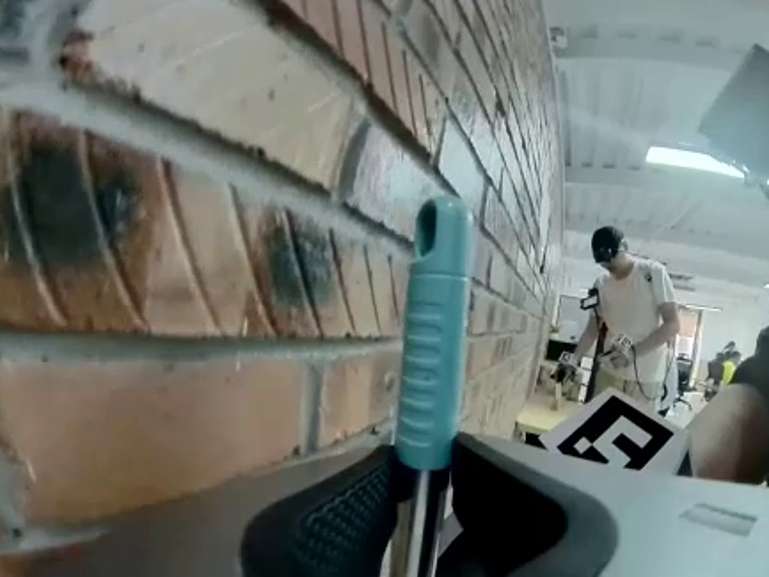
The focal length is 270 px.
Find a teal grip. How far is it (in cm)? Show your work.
Location: (428, 379)
Edges: (406, 331), (464, 336)
Size in the image = sqrt((464 - 406)**2 + (336 - 331)**2) = 58 px
True size ~ 2.1 cm
Distance from the camera = focal length * true size / size in the image = 270 * 2.1 / 58 = 9.8 cm
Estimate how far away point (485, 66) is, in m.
0.251
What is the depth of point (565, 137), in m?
2.079
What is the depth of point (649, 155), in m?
1.439
